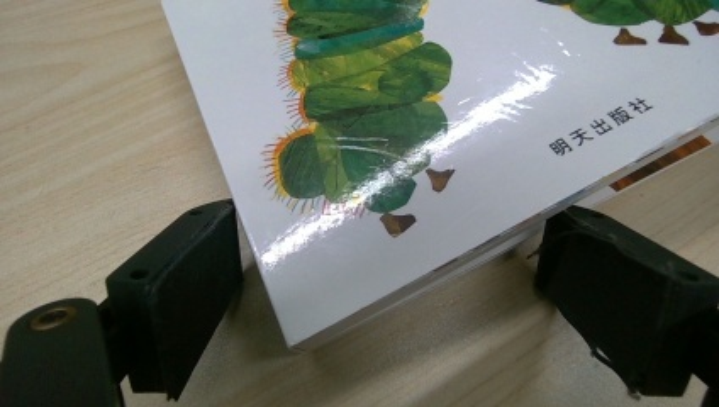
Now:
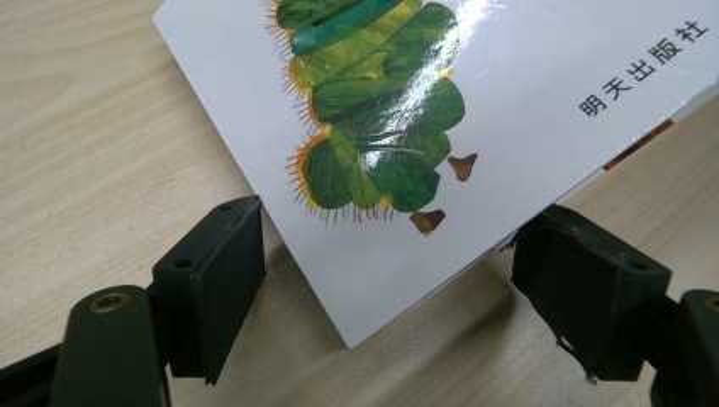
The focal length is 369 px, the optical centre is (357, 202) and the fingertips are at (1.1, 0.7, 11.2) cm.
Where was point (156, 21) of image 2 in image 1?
[166, 13]
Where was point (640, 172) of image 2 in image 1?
[654, 190]
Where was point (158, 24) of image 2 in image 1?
[168, 16]
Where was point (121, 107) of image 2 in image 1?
[121, 95]
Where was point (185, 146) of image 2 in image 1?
[175, 136]
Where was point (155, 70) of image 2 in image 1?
[159, 60]
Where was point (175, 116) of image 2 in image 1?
[170, 105]
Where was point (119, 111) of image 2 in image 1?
[119, 98]
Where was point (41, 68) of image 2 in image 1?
[55, 56]
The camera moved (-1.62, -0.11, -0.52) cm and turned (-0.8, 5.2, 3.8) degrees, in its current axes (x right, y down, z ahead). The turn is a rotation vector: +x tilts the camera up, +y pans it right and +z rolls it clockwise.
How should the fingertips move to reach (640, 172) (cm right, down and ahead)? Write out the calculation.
Same point in image 1: (654, 190)
Lens distortion: small
Without the rotation = (654, 190) rotated by (0.8, -5.2, -3.8) degrees = (601, 168)
Shift in x = 601 - 640 = -39 px
Pixels from centre = 601 - 357 = 244 px
Depth = (focal length * move right - pixels from centre * move ahead) / shift = (369 * (-1.62) - 244 * (-0.52)) / (-39) = (-597.78 - (-126.88)) / (-39) = -470.9 / (-39) = 12.1 cm
Right of the camera = (x - centre x) * depth / focal length = (640 - 357) * 12.1 / 369 = 9.3 cm
Down from the camera = (y - centre y) * depth / focal length = (172 - 202) * 12.1 / 369 = -1.0 cm
From the fingertips = (right, down, depth) - fingertips = (9.3, -1.0, 12.1) - (1.1, 0.7, 11.2) = (8.2, -1.7, 0.9) cm
Between the fingers? no
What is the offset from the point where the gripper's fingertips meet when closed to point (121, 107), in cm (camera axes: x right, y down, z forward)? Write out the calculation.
Same point in image 1: (121, 95)
Lens distortion: small
Without the rotation = (121, 95) rotated by (0.8, -5.2, -3.8) degrees = (62, 100)
Shift in x = 62 - 121 = -59 px
Pixels from centre = 62 - 357 = -295 px
Depth = (focal length * move right - pixels from centre * move ahead) / shift = (369 * (-1.62) - (-295) * (-0.52)) / (-59) = (-597.78 - 153.4) / (-59) = -751.18 / (-59) = 12.7 cm
Right of the camera = (x - centre x) * depth / focal length = (121 - 357) * 12.7 / 369 = -8.1 cm
Down from the camera = (y - centre y) * depth / focal length = (107 - 202) * 12.7 / 369 = -3.3 cm
From the fingertips = (right, down, depth) - fingertips = (-8.1, -3.3, 12.7) - (1.1, 0.7, 11.2) = (-9.2, -4.0, 1.5) cm
Between the fingers? no
